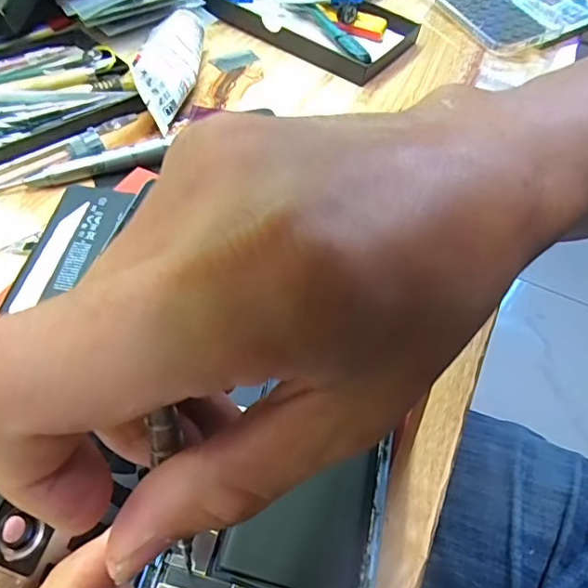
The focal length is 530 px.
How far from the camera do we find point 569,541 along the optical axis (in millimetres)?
372

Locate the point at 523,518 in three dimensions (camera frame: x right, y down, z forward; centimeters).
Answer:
(16.8, 16.5, 38.5)

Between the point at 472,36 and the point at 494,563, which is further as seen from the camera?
the point at 472,36

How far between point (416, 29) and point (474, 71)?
6.3cm

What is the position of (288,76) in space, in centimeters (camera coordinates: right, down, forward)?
(-0.5, -18.7, 45.7)

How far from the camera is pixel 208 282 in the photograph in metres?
0.073

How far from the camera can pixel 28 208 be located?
292 mm

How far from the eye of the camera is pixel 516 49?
47.7 centimetres

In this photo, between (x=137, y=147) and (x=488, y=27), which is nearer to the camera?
(x=137, y=147)

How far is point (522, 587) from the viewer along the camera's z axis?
36.4 centimetres

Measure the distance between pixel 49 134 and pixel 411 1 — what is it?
0.395m

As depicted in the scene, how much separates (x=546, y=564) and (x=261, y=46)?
45.2cm

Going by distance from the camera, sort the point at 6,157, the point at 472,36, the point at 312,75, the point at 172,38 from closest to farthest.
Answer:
1. the point at 6,157
2. the point at 172,38
3. the point at 312,75
4. the point at 472,36

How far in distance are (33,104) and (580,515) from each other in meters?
0.466

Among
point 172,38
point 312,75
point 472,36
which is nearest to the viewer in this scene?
point 172,38

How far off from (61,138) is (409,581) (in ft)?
0.988

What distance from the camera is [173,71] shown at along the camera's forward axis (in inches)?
13.75

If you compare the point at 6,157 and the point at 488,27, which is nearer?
the point at 6,157

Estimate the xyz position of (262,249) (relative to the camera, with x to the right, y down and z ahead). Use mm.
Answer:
(-4, -6, 73)

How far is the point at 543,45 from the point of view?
1.605ft

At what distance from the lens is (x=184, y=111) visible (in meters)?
0.367

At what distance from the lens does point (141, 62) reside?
0.326 m

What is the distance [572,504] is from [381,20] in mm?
411
